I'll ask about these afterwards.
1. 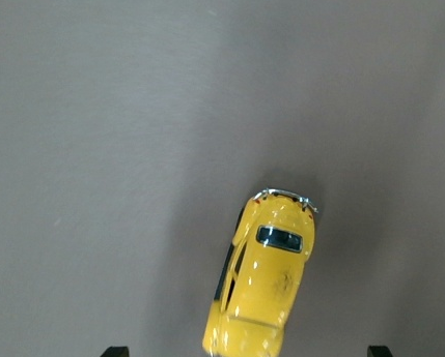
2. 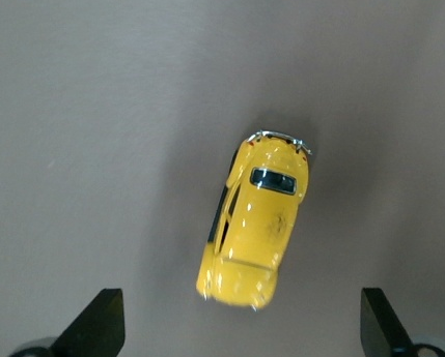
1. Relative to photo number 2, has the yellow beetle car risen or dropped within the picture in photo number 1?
dropped
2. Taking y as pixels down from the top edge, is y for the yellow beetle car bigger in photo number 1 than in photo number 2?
yes
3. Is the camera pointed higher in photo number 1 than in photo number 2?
yes
